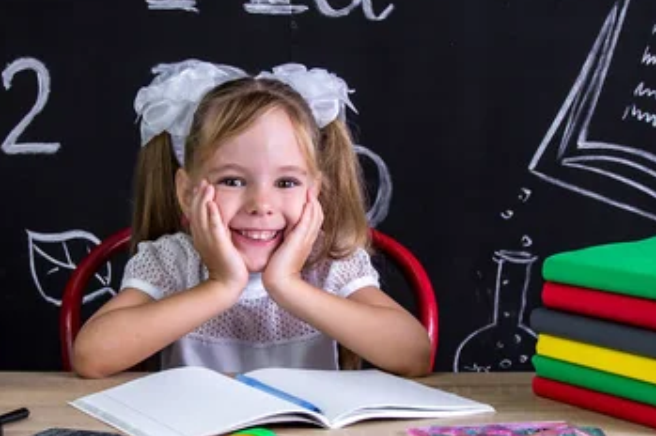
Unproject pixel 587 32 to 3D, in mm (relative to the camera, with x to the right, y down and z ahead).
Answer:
(543, -387, 2764)

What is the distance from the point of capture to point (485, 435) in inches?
51.8

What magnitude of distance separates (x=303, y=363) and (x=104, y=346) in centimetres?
45

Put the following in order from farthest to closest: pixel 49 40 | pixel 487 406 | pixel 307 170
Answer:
pixel 49 40
pixel 307 170
pixel 487 406

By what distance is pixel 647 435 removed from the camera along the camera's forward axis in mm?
1356

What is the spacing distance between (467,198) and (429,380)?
1.10 metres

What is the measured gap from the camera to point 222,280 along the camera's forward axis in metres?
1.76

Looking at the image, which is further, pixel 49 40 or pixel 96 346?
pixel 49 40

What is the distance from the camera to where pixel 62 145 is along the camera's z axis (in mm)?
2663

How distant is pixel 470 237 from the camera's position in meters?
2.76

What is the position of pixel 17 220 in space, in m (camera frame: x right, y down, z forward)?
(-0.65, 0.01, 2.67)

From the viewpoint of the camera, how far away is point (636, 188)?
278cm

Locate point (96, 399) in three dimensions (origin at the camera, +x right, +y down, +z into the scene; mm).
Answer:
(-266, 209, 1465)

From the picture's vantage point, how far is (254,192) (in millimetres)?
1869

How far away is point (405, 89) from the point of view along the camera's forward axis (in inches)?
108

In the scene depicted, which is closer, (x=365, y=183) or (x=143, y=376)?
(x=143, y=376)

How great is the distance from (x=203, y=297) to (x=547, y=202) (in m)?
1.20

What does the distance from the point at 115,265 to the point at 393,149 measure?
64 cm

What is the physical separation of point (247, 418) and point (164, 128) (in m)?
0.89

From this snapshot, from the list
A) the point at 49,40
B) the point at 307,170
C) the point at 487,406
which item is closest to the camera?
the point at 487,406

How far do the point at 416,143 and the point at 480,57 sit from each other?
225 mm

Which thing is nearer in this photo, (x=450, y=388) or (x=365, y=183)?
(x=450, y=388)

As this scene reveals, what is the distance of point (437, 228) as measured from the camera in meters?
2.76
